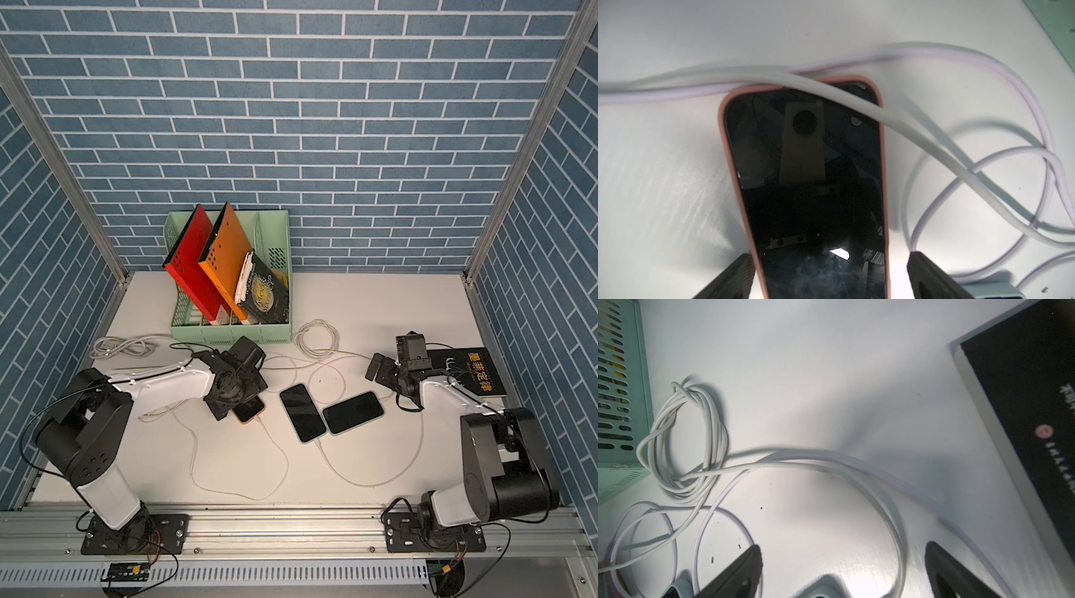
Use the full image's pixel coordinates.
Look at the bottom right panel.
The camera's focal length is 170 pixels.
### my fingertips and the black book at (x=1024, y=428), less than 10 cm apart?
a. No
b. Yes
a

